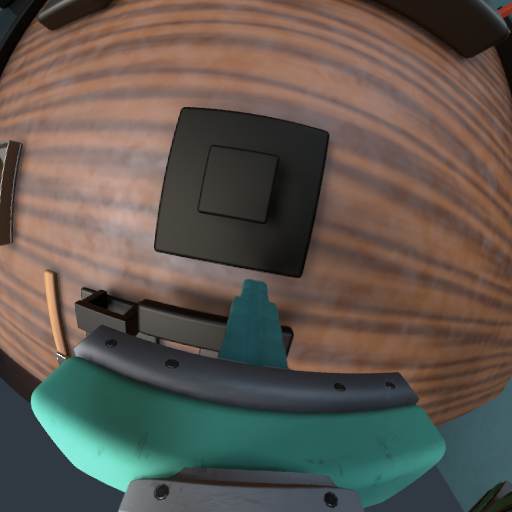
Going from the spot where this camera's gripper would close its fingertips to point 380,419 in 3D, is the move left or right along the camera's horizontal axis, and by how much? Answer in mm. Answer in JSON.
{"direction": "right", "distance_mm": 42}

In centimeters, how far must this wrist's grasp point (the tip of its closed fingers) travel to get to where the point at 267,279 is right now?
6.8

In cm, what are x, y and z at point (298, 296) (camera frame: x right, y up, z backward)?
(5.4, -5.2, -27.6)

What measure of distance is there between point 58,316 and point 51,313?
0.059 ft

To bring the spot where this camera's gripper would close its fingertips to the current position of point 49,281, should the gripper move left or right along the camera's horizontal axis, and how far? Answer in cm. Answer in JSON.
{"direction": "left", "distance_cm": 34.0}

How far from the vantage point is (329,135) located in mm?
222

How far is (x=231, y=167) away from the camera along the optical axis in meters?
0.198

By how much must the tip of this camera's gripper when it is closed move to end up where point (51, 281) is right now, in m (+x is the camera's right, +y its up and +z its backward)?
(-0.334, -0.008, -0.047)

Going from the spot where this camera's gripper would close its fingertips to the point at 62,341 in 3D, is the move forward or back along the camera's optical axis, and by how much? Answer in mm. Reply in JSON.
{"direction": "forward", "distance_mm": 70}

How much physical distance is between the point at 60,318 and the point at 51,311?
0.021 m

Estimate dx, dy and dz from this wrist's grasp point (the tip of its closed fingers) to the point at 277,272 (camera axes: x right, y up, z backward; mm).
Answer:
(27, 15, -44)

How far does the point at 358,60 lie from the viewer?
0.212 meters

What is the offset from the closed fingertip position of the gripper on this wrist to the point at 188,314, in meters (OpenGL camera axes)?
(-0.066, -0.025, -0.006)

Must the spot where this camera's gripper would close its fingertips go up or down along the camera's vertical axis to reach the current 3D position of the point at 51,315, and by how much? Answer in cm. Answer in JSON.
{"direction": "down", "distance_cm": 7.2}

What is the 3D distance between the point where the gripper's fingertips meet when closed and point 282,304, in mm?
86

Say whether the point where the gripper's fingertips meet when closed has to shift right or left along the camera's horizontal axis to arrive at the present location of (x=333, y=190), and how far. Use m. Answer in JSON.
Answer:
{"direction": "right", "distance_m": 0.097}

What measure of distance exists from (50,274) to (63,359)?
0.175 m

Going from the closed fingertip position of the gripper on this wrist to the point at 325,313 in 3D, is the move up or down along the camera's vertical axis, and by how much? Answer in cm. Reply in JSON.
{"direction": "down", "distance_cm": 4.4}

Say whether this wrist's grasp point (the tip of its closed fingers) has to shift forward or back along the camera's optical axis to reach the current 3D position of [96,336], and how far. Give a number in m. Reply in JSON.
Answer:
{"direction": "back", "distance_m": 0.143}

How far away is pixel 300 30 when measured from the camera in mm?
202
